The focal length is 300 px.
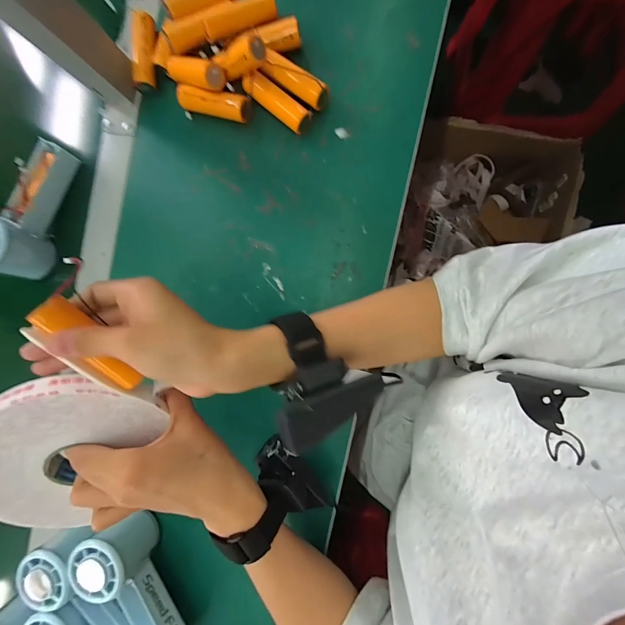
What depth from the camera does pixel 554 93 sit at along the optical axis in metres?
0.947

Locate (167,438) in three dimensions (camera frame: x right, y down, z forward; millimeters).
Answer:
(-103, 90, 216)

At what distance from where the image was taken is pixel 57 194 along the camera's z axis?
0.339m

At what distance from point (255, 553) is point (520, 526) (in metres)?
0.177

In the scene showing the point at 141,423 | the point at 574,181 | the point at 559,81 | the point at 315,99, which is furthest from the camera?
the point at 559,81

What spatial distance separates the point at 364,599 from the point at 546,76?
53.78 inches

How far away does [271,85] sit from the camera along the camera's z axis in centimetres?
28.9

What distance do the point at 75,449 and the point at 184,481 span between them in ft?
0.251

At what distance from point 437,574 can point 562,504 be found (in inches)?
3.46

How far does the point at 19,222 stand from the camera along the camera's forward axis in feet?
1.044

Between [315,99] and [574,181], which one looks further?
[574,181]

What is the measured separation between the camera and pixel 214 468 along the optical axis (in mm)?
223

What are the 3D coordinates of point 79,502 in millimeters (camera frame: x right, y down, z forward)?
(-165, 135, 215)

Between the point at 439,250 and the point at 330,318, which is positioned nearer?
the point at 330,318

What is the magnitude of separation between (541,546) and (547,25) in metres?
0.813

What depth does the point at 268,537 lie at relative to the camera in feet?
0.753

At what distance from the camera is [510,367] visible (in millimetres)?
207

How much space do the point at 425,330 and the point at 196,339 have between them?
0.166 meters

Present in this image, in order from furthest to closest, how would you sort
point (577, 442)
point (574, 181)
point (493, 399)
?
point (574, 181)
point (493, 399)
point (577, 442)

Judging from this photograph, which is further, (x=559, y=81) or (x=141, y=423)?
(x=559, y=81)

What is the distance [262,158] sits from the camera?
31.1 centimetres

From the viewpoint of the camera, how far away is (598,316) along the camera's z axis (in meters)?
0.147

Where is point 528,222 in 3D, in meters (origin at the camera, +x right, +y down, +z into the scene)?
(0.498, -0.208, 0.700)
